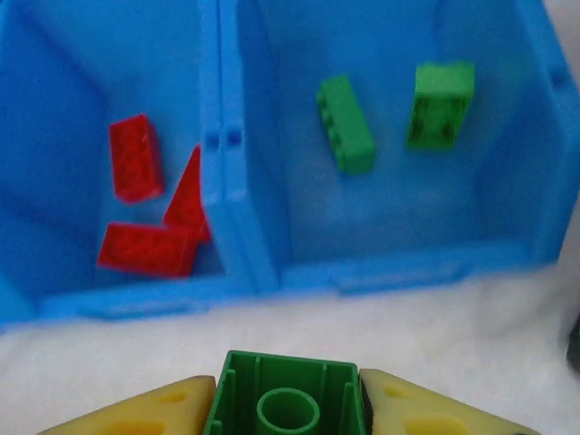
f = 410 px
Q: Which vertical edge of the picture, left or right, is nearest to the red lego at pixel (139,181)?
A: left
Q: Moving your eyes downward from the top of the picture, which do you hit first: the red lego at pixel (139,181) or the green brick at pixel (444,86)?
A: the green brick
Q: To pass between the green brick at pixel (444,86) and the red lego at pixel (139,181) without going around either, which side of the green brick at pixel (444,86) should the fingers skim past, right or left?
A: left
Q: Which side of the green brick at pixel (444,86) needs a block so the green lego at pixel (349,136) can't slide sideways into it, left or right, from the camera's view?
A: left
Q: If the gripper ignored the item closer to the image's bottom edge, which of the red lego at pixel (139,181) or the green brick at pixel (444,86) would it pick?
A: the green brick
